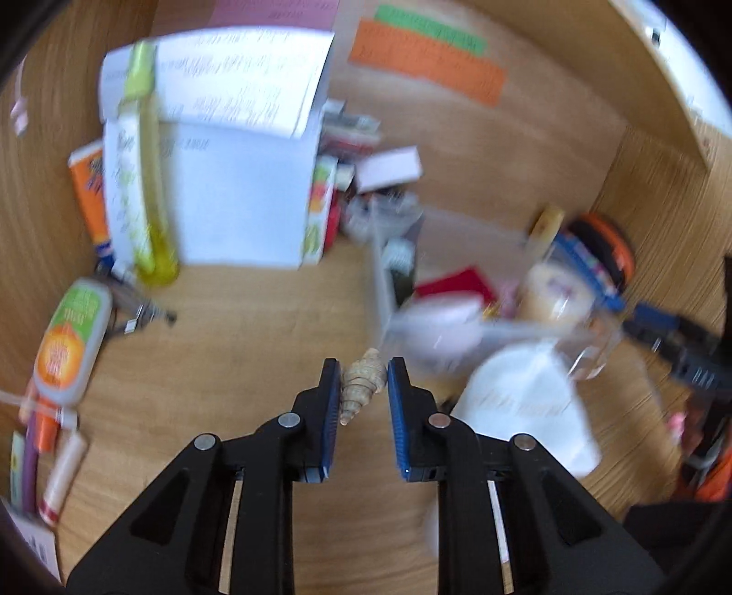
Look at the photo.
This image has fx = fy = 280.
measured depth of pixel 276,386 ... 18.2 centimeters
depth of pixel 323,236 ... 27.8 centimeters
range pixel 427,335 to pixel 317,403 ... 9.3 centimeters
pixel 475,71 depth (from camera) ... 26.0 centimeters
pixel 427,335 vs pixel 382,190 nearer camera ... pixel 427,335
